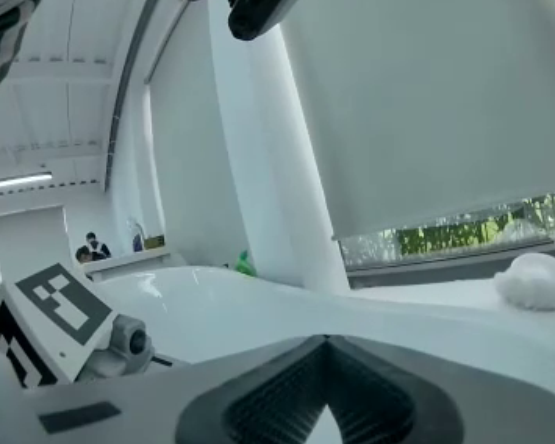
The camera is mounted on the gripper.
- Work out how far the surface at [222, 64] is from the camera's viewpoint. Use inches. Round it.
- The depth is 28 inches.
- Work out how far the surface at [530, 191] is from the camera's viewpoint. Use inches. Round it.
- The depth is 11 inches.
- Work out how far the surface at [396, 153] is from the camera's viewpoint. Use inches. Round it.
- The depth is 20 inches.
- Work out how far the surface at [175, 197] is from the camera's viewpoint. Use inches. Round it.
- The depth is 64 inches.
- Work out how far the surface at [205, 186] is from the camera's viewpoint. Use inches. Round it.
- The depth is 50 inches.
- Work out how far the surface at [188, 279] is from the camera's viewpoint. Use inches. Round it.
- The depth is 34 inches.
